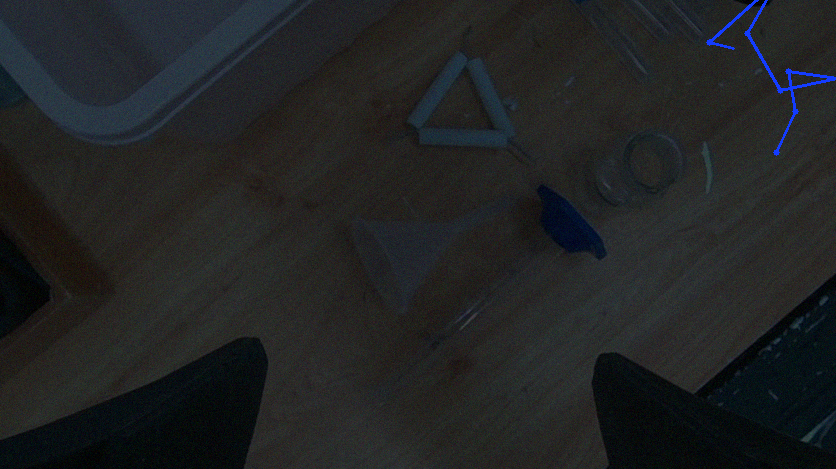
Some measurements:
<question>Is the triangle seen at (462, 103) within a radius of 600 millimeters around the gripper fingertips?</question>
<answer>Yes</answer>
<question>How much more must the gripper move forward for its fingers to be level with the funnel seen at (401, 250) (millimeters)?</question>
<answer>Roughly 148 millimeters</answer>
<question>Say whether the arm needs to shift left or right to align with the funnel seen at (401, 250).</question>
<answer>Left</answer>
